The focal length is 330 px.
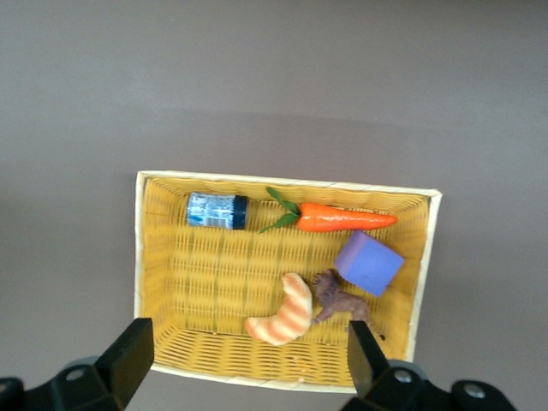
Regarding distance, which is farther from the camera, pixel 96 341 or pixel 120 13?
pixel 96 341

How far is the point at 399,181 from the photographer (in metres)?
0.479

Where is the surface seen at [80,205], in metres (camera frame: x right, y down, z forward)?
(-0.295, -0.001, 0.495)

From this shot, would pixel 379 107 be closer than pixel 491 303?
Yes

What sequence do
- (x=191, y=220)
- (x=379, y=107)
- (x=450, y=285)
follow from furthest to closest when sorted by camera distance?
(x=450, y=285) > (x=379, y=107) > (x=191, y=220)

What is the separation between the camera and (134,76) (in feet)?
1.539

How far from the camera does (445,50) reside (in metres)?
0.454

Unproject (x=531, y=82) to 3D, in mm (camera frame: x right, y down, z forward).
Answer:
(355, -173, 457)

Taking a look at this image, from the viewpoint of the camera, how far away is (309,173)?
1.575 ft

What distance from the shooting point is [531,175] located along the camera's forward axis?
0.473 metres

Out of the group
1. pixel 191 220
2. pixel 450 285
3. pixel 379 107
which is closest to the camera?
pixel 191 220

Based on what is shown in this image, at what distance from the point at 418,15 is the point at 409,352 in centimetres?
45.6

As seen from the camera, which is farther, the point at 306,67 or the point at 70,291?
the point at 70,291

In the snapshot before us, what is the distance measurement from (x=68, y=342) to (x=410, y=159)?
0.599 metres

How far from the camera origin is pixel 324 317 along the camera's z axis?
0.473 m

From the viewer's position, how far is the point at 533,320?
500mm

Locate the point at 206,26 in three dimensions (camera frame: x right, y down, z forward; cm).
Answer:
(-9.6, -25.2, 45.8)

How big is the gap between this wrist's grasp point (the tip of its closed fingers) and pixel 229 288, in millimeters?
351

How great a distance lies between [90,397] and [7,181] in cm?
53.9

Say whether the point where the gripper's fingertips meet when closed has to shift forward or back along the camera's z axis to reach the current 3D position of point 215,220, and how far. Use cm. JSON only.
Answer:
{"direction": "forward", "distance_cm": 27.4}

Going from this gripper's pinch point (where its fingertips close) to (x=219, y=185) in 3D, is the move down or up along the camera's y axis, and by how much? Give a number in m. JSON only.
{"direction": "up", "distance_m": 0.088}

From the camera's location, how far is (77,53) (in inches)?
18.37

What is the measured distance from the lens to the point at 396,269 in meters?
0.436

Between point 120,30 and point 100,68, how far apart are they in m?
0.060

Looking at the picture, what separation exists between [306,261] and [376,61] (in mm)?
302

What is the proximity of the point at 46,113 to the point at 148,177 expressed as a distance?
205mm

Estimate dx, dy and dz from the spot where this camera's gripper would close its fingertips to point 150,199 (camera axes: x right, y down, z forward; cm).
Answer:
(-15.6, -7.0, 27.5)
